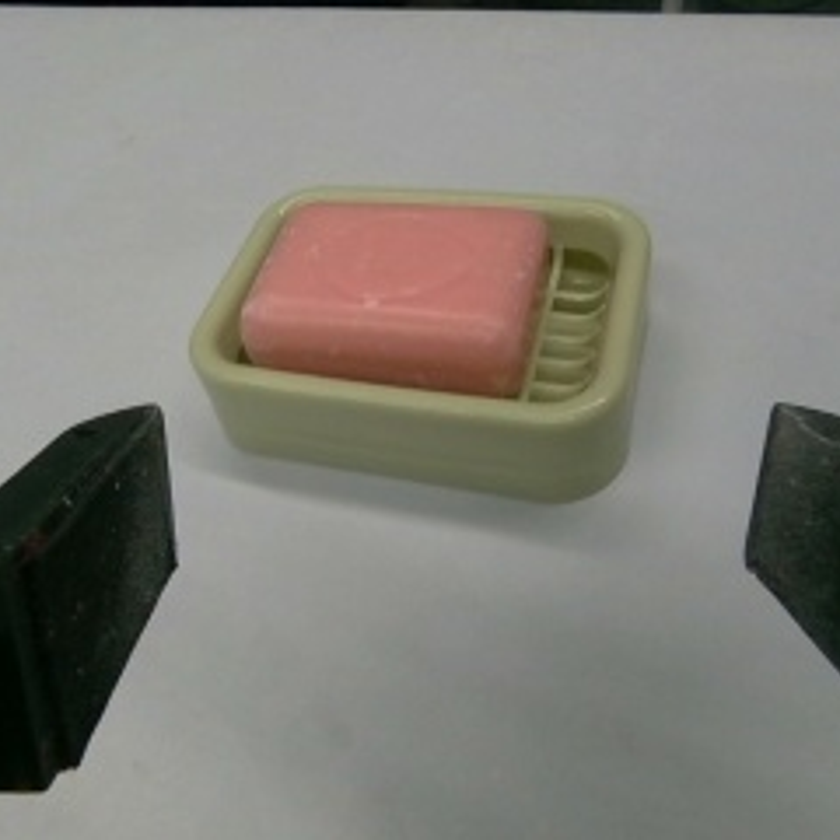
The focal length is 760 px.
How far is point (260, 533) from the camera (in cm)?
21.2
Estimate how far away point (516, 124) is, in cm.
30.5
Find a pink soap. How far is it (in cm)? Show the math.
Location: (390, 302)
Endpoints: (261, 272), (535, 307)
Span in pixels = √((535 - 261)² + (307 - 272)²) = 276 px
Real span ≈ 7.5 cm
Distance = focal length × real span / span in pixels = 760 × 7.5 / 276 = 20.7 cm
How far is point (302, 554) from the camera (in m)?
0.206
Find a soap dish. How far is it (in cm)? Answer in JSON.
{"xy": [537, 446], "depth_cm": 18.5}
